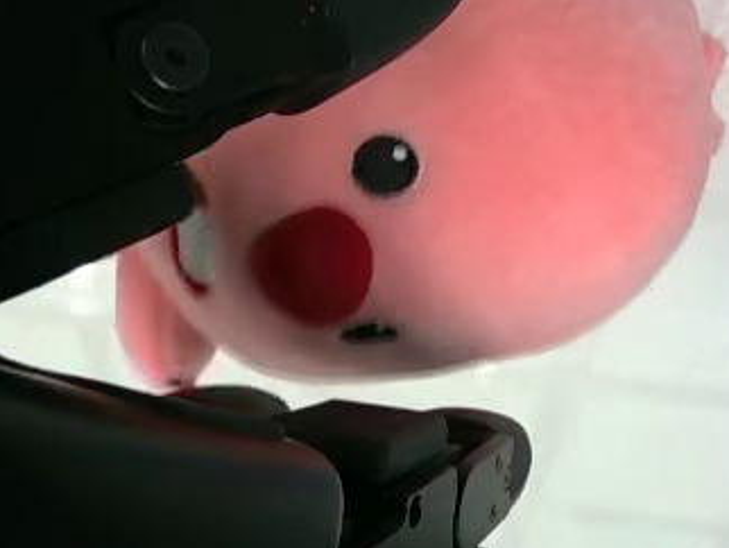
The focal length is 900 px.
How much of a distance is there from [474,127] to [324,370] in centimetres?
4.5

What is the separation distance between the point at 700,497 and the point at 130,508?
13.50 inches

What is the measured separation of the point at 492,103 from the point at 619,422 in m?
0.233

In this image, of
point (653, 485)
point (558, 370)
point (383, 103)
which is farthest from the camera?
point (653, 485)

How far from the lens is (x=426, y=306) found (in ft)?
0.463

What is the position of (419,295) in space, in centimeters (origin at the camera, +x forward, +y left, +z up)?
(14.0, -0.9, -0.3)

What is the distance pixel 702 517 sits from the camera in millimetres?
376

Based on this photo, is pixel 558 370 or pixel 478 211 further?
pixel 558 370

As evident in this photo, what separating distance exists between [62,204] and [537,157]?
78 mm

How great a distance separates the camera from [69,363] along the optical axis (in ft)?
1.154

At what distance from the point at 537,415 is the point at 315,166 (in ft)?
0.754

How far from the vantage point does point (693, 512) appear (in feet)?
1.234

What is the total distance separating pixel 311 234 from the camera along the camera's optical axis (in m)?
0.137

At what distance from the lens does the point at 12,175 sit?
76mm

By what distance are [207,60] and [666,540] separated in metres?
0.370

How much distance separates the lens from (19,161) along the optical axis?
76 millimetres

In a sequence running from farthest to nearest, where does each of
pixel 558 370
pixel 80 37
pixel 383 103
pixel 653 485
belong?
pixel 653 485 > pixel 558 370 > pixel 383 103 > pixel 80 37

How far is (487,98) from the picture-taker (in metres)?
0.133

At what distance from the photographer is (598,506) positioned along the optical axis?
15.02 inches

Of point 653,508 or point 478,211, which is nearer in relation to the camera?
point 478,211

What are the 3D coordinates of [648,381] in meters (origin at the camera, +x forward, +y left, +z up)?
(0.318, -0.101, -0.038)

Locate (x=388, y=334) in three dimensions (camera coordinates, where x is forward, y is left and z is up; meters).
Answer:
(0.143, -0.004, -0.010)
